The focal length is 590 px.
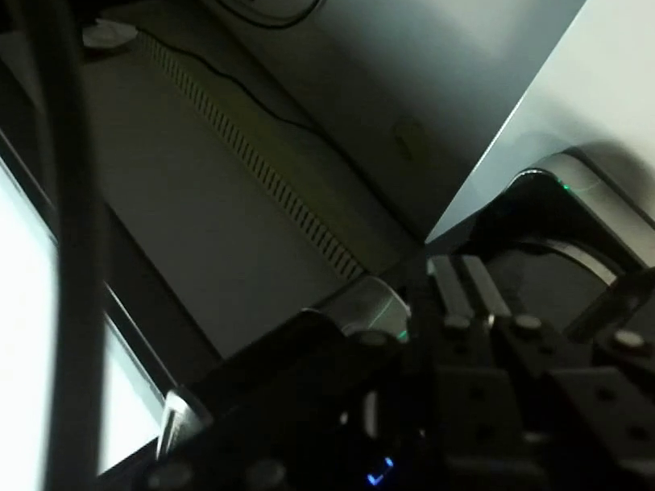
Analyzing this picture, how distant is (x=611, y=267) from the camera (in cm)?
41.2

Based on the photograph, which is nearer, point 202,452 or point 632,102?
point 202,452

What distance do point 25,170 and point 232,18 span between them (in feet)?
1.444

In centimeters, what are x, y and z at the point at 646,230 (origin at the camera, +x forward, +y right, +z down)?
(43.2, 23.8, -1.1)

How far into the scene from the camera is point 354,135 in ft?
2.934

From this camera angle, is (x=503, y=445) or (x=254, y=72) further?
(x=254, y=72)

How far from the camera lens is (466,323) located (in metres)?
0.128

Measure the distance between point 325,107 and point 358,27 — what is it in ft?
0.500

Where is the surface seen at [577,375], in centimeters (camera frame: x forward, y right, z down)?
(10.2, 4.4, 2.3)

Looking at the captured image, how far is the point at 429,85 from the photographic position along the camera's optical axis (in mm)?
741

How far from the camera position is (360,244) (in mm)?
787

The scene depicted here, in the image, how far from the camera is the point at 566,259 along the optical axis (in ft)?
1.378

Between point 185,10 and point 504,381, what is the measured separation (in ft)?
3.549

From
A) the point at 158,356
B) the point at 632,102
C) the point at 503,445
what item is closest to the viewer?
the point at 503,445

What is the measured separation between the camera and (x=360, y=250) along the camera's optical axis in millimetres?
779

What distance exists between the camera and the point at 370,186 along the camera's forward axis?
2.921 feet

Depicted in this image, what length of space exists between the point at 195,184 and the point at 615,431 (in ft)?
2.626

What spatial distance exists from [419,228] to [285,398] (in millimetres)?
778

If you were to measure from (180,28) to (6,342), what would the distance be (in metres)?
0.597

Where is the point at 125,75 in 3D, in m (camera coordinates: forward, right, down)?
(0.938, -0.316, -0.268)

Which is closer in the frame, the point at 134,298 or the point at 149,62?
the point at 134,298

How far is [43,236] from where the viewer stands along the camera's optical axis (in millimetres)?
762

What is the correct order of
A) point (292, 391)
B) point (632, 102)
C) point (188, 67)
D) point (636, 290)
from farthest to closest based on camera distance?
point (188, 67)
point (632, 102)
point (636, 290)
point (292, 391)
